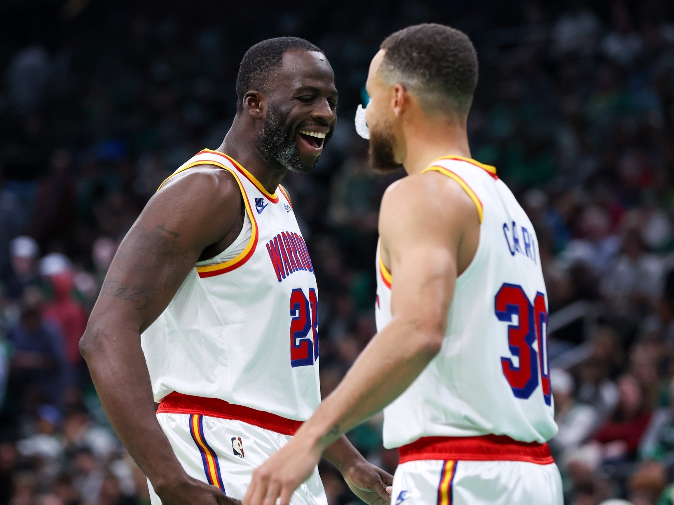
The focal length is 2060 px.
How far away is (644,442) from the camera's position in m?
17.9

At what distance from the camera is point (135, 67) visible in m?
37.0

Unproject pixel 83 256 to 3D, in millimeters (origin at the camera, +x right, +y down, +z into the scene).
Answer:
(-3630, 62, 29582)

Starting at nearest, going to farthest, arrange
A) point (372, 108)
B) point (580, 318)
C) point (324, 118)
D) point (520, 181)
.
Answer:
point (372, 108) → point (324, 118) → point (580, 318) → point (520, 181)

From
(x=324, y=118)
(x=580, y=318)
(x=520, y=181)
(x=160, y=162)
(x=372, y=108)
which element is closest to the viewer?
(x=372, y=108)

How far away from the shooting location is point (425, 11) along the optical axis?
33.6 m

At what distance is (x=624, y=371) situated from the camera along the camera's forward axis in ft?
65.5

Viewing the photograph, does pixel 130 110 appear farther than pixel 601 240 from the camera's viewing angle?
Yes

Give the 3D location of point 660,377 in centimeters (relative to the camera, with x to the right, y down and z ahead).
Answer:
(297, 115, 1892)

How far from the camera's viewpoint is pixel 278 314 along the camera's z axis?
777cm

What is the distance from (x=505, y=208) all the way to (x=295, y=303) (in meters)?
1.73

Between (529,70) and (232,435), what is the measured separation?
22.1 meters

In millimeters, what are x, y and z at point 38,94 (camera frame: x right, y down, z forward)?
(-5243, -2770, 36247)

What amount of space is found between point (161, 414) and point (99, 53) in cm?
3149

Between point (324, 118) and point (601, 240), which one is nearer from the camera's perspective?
point (324, 118)

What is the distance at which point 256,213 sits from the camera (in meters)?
7.90

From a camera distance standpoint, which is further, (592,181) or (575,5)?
(575,5)

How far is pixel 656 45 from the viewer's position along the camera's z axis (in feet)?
89.0

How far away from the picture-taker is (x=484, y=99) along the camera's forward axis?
101 ft

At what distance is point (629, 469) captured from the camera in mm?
17253

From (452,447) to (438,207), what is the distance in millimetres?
734

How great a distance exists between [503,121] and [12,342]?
7814 millimetres

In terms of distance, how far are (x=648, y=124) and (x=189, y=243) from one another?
1802cm
